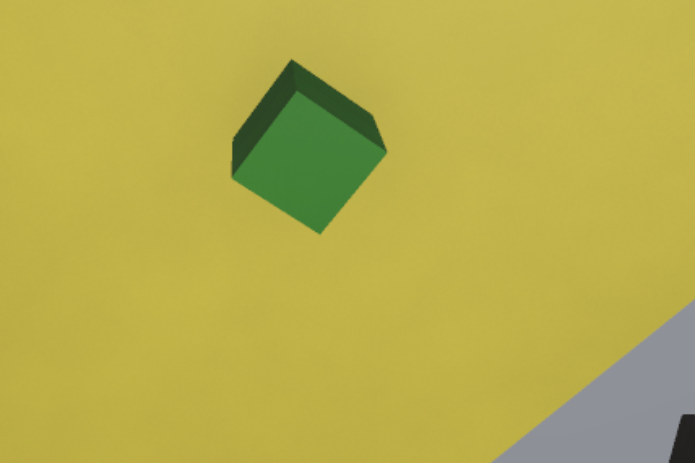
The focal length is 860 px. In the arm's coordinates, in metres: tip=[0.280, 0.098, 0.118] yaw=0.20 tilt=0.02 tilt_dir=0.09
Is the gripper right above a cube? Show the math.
Cube: pixel (306, 148)
Spot straight below the gripper: (250, 154)
Offset right in the picture ~ 0.011 m
Offset up in the picture ~ 0.011 m
Picture right, in the arm's axes = (cos(yaw), sin(yaw)) = (cos(0.20), sin(0.20)) = (0.980, 0.199)
Picture up, in the arm's axes = (-sin(yaw), cos(yaw)) = (-0.199, 0.980)
Move = offset right * picture right + offset up * picture up = 0.011 * (0.980, 0.199) + 0.011 * (-0.199, 0.980) = (0.009, 0.013) m
Target = tip + move = (0.280, 0.098) + (0.009, 0.013) = (0.289, 0.111) m
Length of the move = sqrt(0.009**2 + 0.013**2) = 0.016 m
Lined up (within 0.02 m)? 0.016 < 0.02, so yes
